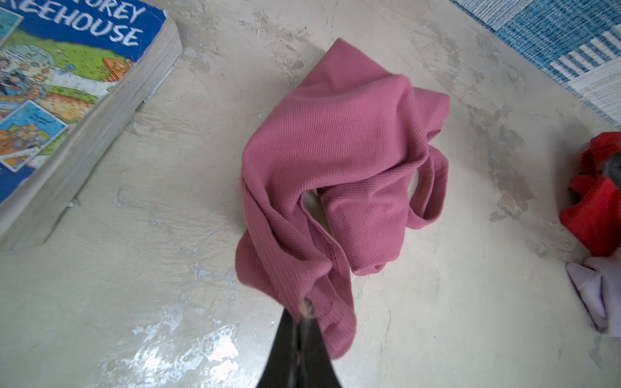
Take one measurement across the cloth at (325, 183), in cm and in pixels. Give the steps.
Real span ~ 14.8 cm
Opposite edges: (253, 134), (403, 236)
Span in the image = sqrt((403 - 253)**2 + (236 - 134)**2) = 181 px
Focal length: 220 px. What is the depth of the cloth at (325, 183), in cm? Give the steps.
Depth = focal length * real span / span in the image = 220 * 14.8 / 181 = 18.0 cm
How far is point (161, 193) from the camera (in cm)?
19.2
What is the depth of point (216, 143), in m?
0.215
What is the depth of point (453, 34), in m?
0.371
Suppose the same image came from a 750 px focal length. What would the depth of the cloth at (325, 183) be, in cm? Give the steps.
Depth = focal length * real span / span in the image = 750 * 14.8 / 181 = 61.3 cm
